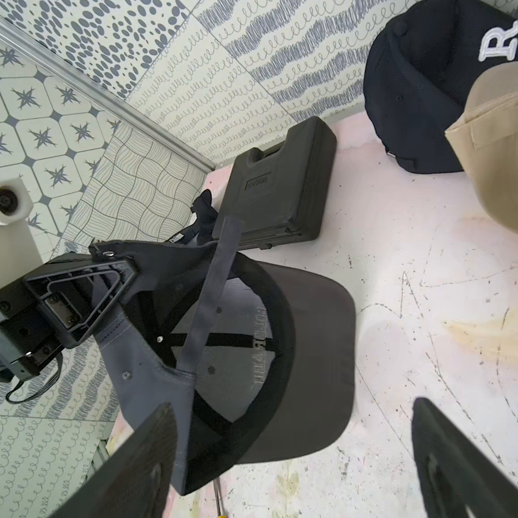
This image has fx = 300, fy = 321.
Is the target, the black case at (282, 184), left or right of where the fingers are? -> Left.
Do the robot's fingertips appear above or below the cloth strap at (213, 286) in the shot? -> The robot's fingertips appear below the cloth strap at (213, 286) in the shot.
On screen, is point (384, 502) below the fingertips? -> Yes.
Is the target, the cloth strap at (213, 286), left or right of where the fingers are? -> Left.
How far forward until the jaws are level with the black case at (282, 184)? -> 40 centimetres.
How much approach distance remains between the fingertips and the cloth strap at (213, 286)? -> 13 centimetres.
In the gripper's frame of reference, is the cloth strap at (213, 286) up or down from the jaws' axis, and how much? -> 4 centimetres down.
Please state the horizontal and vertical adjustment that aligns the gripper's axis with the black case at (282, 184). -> 1 centimetre left and 4 centimetres down.
